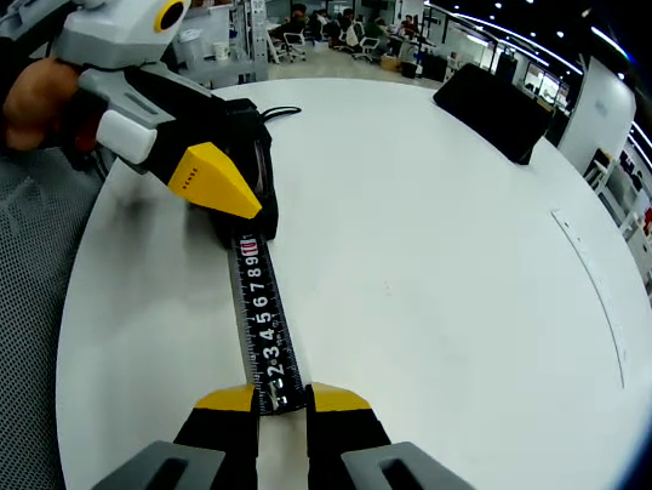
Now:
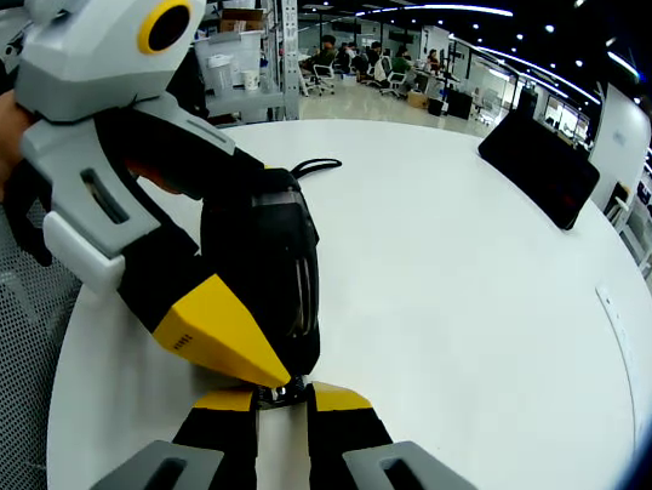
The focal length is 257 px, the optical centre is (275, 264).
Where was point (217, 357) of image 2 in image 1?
[207, 189]
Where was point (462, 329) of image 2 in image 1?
[403, 214]
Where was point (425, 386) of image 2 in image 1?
[372, 250]
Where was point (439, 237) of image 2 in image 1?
[383, 156]
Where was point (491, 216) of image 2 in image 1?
[437, 145]
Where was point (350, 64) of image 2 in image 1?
[322, 31]
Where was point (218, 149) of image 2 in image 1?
[201, 94]
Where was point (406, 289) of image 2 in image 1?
[352, 187]
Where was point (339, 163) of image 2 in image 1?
[299, 109]
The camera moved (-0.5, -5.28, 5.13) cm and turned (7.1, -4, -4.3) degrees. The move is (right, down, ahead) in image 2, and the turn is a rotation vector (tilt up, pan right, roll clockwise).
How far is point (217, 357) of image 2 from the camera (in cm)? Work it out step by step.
Match in image 1: (207, 189)
Lens distortion: small
With the camera's turn undone = (207, 189) rotated by (-7.1, 4, 4.3) degrees = (232, 219)
Parallax in y = 219 - 357 = -138 px
Pixels from centre = 219 - 264 = -45 px
Depth = (focal length · move down - pixels from centre · move ahead) / parallax = (257 · (-5.28) - (-45) · 5.13) / (-138) = (-1356.96 - (-230.85)) / (-138) = -1126.11 / (-138) = 8.2 cm
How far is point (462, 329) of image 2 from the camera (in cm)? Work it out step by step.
Match in image 1: (403, 214)
Lens distortion: too large to triangulate
Estimated depth ≈ 13.6 cm
